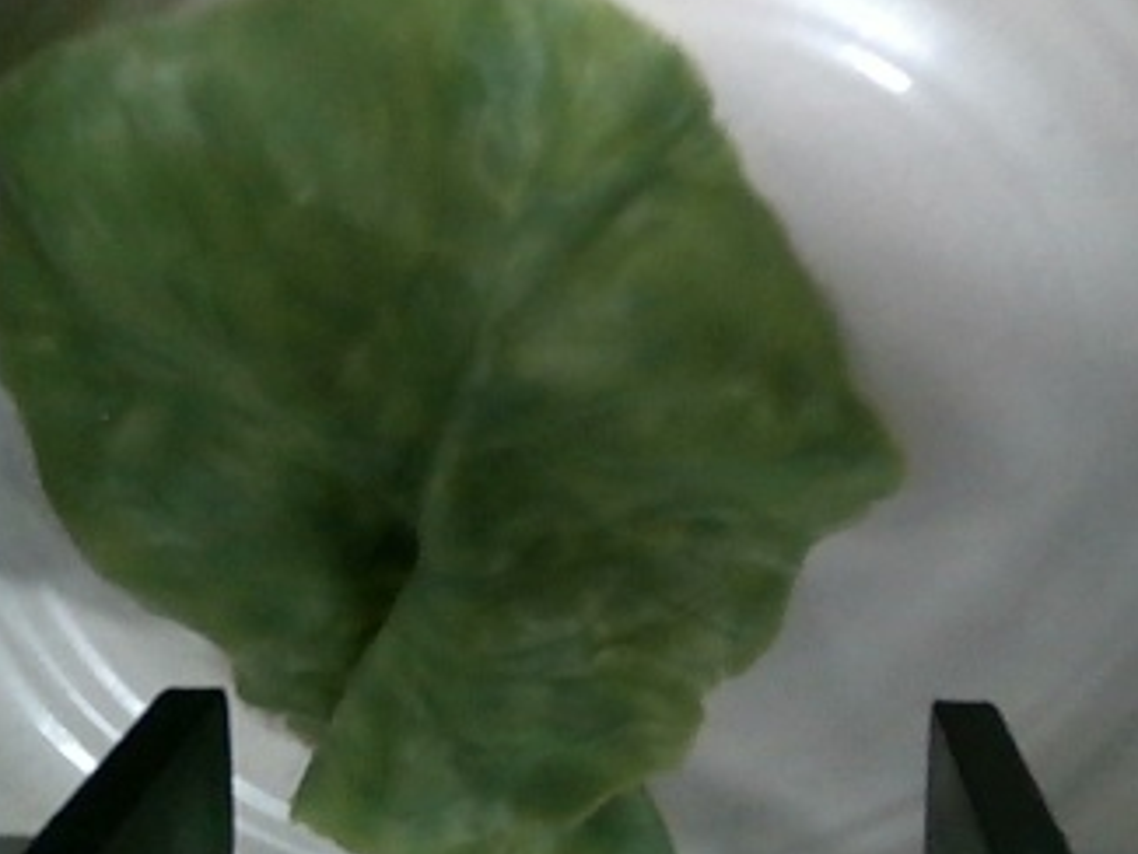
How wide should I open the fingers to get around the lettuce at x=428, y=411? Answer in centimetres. 9.0 centimetres
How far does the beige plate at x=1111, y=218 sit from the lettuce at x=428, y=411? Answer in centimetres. 8.6 centimetres
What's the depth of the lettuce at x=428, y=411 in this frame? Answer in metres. 0.156 metres
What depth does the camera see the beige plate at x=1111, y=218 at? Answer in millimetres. 167 millimetres
